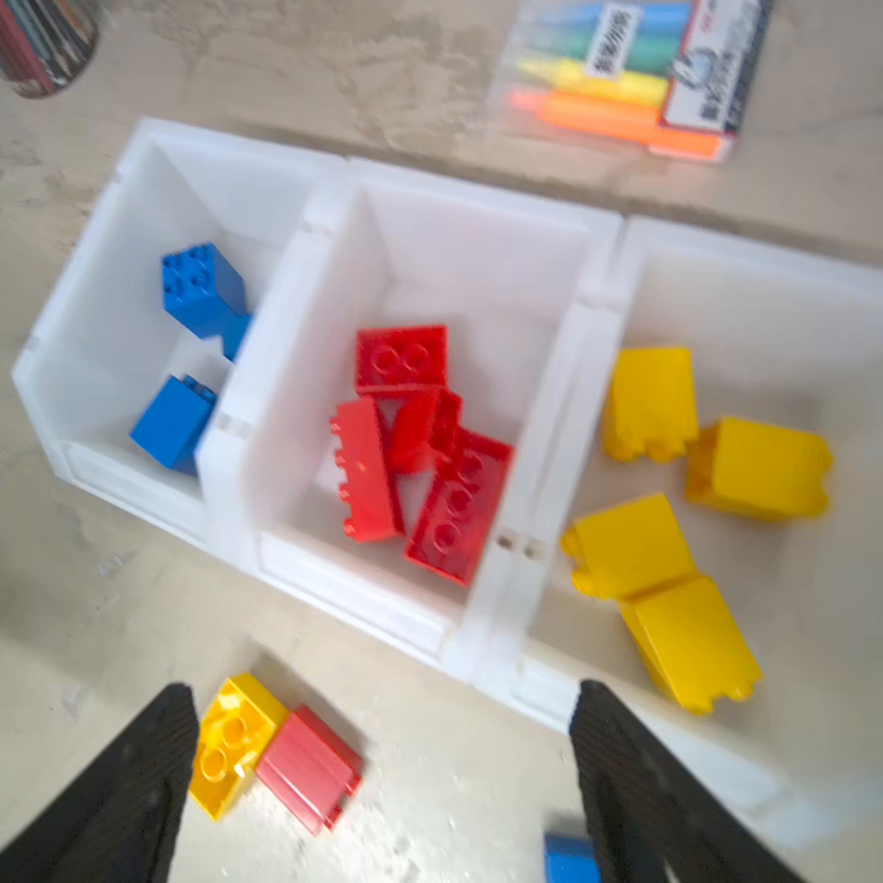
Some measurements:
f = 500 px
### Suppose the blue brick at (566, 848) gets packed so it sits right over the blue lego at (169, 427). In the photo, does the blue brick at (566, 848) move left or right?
left

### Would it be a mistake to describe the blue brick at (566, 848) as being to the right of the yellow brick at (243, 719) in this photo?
no

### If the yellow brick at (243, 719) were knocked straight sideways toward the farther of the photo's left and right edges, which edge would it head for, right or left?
right

